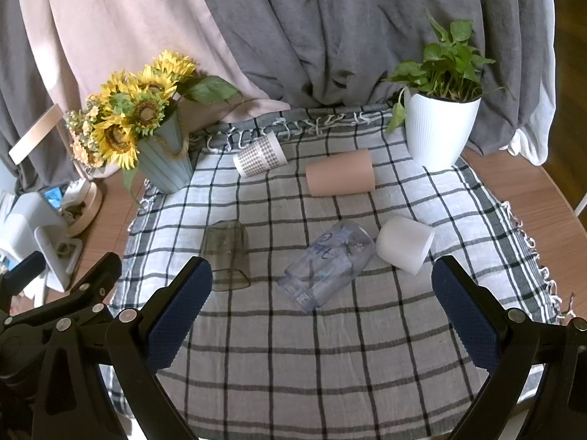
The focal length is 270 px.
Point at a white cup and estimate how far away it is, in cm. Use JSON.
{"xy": [403, 244], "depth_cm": 31.8}
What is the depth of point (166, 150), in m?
0.438
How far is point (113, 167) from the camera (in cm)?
60.9
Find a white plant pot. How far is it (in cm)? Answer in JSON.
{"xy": [437, 126], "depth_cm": 40.7}
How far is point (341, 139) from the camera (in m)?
0.576
